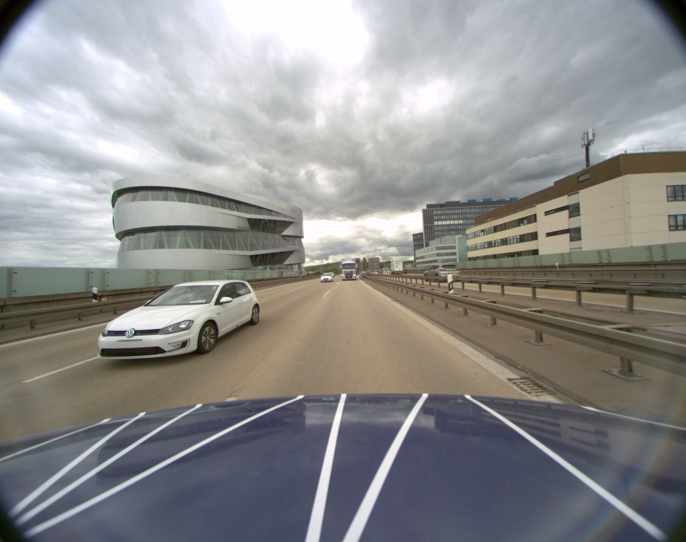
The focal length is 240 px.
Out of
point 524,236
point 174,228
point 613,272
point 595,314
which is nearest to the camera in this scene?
point 595,314

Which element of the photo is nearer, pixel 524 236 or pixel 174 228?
pixel 524 236

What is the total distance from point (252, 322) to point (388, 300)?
6887 millimetres

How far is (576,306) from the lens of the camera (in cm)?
612

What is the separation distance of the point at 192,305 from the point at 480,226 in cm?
8940

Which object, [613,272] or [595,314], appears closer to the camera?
[595,314]

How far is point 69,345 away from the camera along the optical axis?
6.33m

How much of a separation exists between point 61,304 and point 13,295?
1413 mm

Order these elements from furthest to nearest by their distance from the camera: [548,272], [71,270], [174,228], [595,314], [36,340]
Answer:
[174,228]
[548,272]
[71,270]
[36,340]
[595,314]

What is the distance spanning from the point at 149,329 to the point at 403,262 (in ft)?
176

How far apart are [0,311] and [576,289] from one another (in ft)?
55.0

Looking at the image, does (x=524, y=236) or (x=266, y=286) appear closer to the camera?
(x=266, y=286)

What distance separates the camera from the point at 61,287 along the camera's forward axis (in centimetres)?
921

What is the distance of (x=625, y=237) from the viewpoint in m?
33.6

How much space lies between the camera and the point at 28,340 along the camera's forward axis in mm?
6764

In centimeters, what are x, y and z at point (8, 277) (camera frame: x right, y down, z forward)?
(-1079, 13, 773)

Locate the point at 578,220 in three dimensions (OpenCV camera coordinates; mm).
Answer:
(38973, -8863, 40119)

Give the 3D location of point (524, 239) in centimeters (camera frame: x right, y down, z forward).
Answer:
(4587, -859, 6123)

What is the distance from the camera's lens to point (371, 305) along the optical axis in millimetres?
10571

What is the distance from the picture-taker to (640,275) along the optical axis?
16019mm

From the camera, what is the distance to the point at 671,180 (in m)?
33.3

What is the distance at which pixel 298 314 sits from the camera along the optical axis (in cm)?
981

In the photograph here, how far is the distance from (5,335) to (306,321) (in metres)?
9.23
